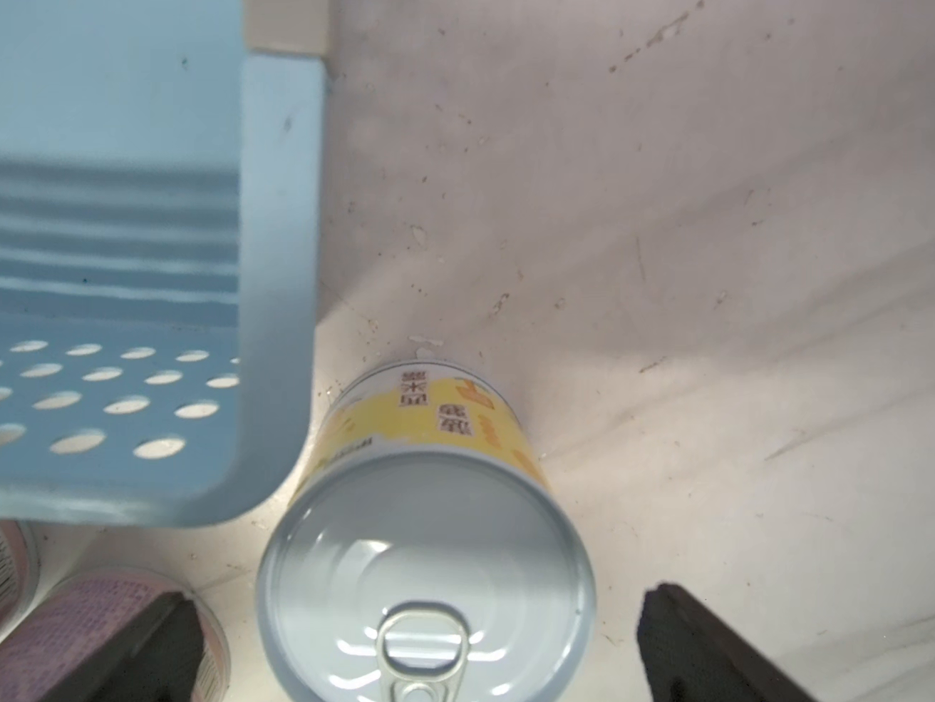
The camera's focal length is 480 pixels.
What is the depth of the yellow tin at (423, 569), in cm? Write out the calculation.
Real size ≈ 7.4 cm
Opposite edges: (259, 569), (591, 569)
Apparent size = 591 − 259 = 332 px
Depth = focal length × real size / apparent size = 480 × 7.4 / 332 = 10.7 cm
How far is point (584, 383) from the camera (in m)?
0.161
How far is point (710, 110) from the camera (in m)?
0.144
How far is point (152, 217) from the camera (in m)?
0.146
